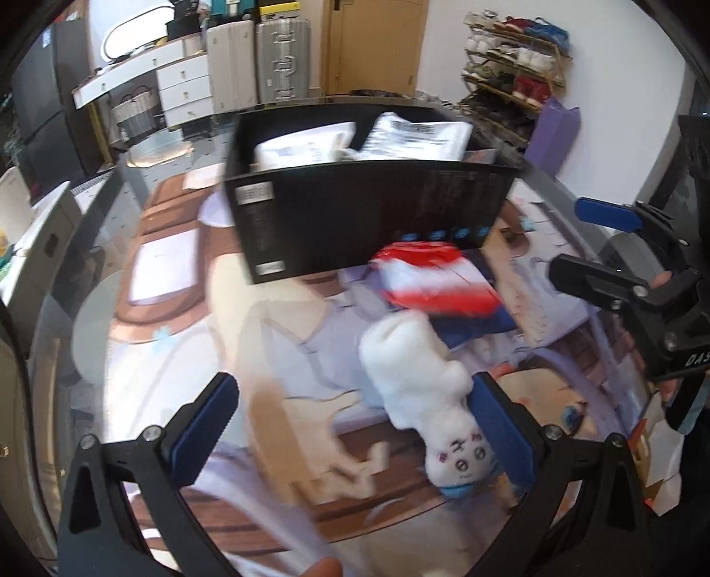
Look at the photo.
the white plush toy at [421, 391] distance from lens: 4.1 in
range to the red-and-white packet at [439, 280]: 5.5 in
range pixel [388, 213] to the open black box at [368, 213]: 0.5 in
depth to pixel [464, 423]: 3.8 in
measured depth of pixel [450, 499]: 3.8 in
